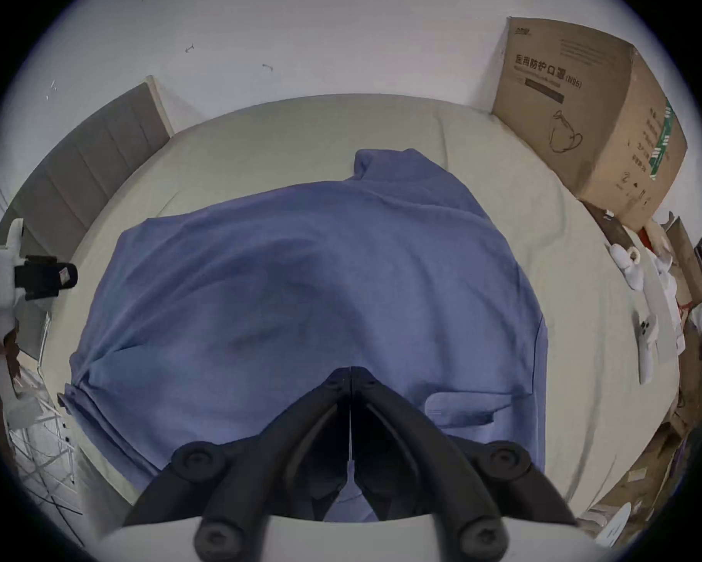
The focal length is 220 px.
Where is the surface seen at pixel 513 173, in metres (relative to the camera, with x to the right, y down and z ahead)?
(0.326, -0.214, 0.326)

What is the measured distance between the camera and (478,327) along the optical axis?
182 mm

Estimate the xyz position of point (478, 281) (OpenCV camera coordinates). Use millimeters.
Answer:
(135, 1, 207)

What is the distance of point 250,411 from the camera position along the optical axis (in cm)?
15.1

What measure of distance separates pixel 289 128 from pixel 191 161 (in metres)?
0.270

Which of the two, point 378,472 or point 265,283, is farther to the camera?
point 265,283

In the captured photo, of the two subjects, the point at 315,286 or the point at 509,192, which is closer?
the point at 315,286

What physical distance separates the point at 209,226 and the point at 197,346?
173 millimetres

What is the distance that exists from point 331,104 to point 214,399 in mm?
763

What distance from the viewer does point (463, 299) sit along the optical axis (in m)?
0.197

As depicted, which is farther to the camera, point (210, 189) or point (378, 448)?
point (210, 189)

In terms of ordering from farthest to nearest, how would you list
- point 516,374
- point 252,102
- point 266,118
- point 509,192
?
point 252,102, point 266,118, point 509,192, point 516,374

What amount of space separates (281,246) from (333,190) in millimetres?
99

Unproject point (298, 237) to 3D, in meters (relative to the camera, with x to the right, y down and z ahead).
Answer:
(-0.059, -0.049, 0.241)

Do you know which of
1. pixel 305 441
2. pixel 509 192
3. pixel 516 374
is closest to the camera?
pixel 305 441

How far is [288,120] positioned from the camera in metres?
0.476

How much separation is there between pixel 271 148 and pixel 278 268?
0.313 meters

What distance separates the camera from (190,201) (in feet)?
1.006

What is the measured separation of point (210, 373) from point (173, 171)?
1.795ft

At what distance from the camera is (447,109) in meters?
0.540

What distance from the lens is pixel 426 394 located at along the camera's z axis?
15.5cm

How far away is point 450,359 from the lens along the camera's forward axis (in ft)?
0.554

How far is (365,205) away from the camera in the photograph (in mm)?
257
